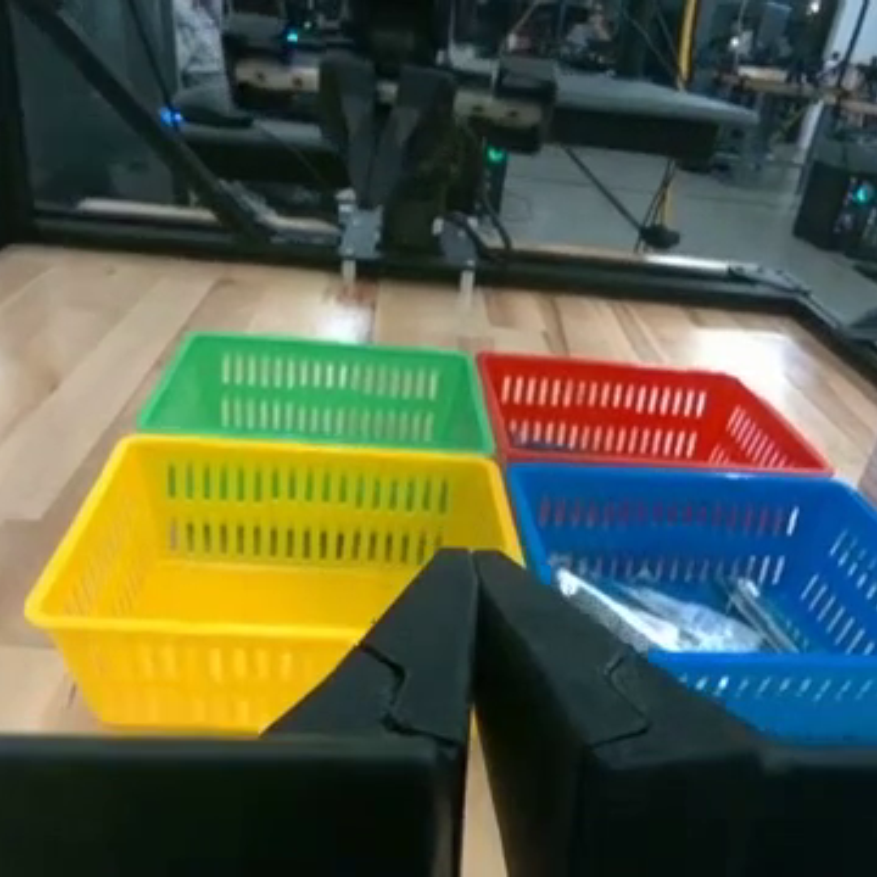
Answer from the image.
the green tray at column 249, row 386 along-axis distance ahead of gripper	316mm.
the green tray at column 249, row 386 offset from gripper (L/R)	97mm to the left.
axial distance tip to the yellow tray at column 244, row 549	204mm.
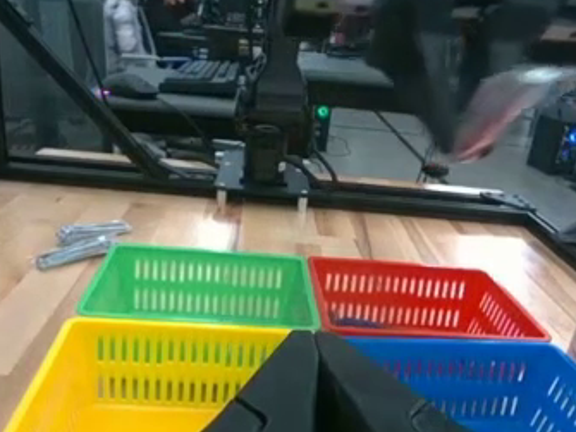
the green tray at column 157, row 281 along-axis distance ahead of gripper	312mm.
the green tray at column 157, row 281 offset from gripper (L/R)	100mm to the left.
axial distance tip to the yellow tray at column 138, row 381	198mm.
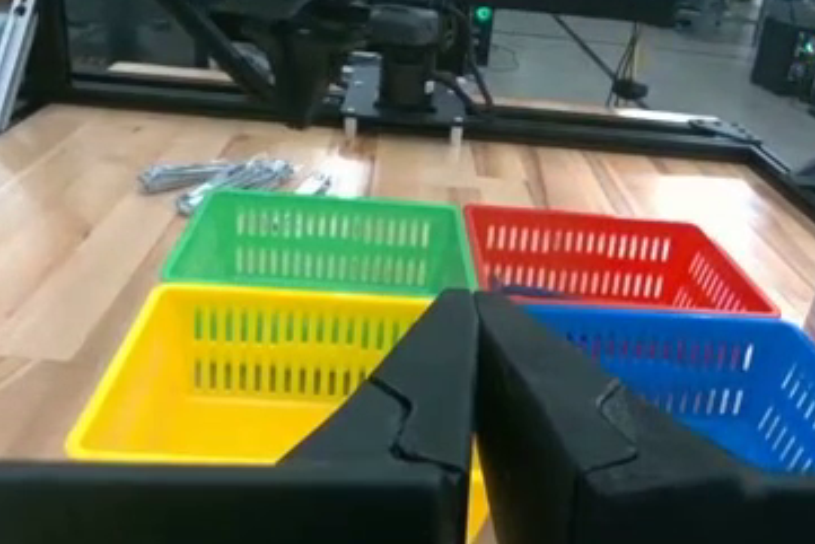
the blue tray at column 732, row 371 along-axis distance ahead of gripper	209mm.
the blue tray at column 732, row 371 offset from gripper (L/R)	146mm to the right.
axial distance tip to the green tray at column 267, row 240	311mm.
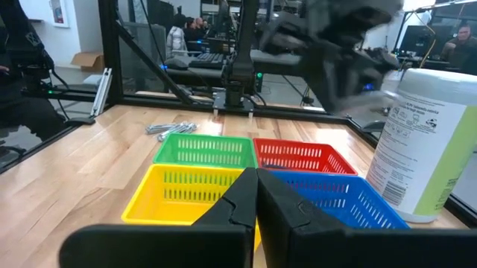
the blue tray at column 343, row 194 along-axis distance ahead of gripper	209mm.
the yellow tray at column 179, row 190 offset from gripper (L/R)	91mm to the left.
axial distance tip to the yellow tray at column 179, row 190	197mm.
